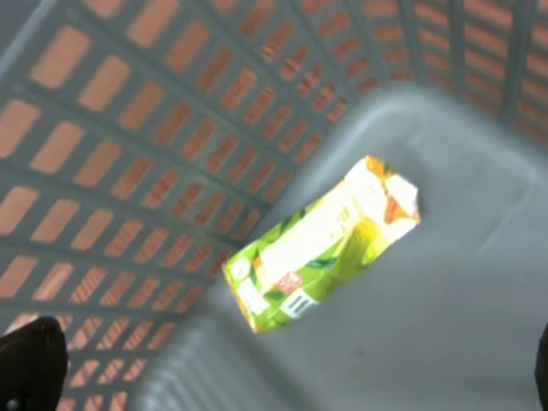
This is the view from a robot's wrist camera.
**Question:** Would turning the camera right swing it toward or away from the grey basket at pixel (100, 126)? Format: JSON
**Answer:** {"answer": "away from"}

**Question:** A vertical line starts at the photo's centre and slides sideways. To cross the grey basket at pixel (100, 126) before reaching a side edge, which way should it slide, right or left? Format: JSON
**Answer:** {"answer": "left"}

